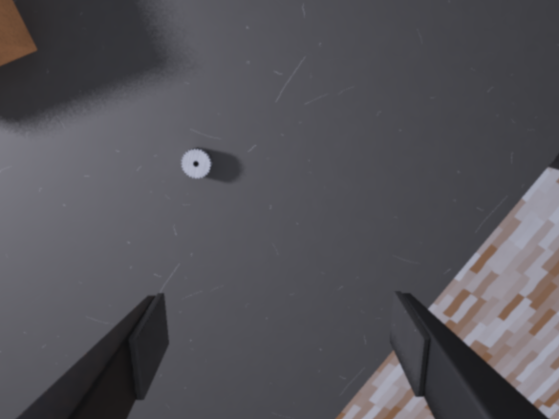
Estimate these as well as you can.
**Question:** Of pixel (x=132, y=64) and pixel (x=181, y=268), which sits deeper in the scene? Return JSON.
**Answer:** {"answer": "pixel (x=181, y=268)"}

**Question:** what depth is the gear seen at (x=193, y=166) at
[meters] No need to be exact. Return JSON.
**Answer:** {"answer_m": 0.35}

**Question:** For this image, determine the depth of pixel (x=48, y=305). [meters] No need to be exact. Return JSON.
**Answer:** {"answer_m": 0.41}

